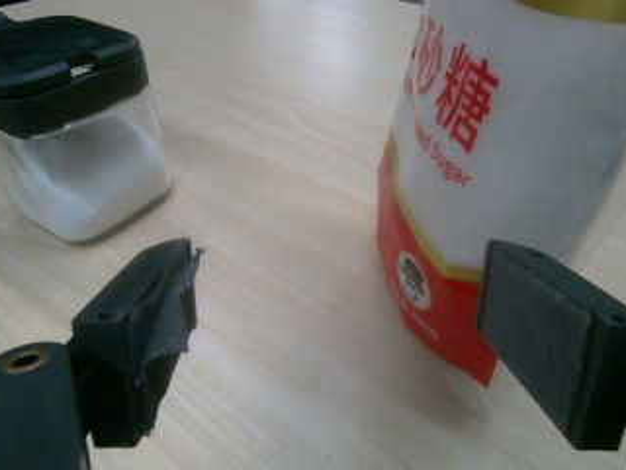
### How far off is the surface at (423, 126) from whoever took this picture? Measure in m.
That's 0.135 m.

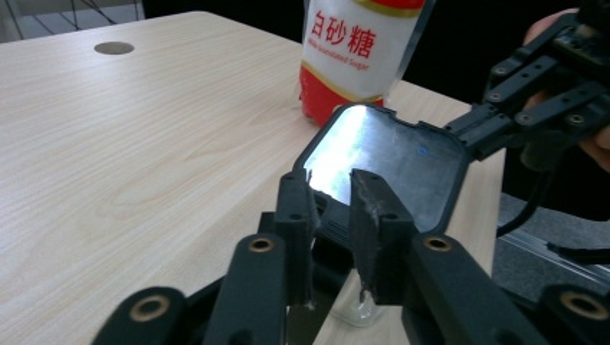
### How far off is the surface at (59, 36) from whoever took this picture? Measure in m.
That's 0.436 m.

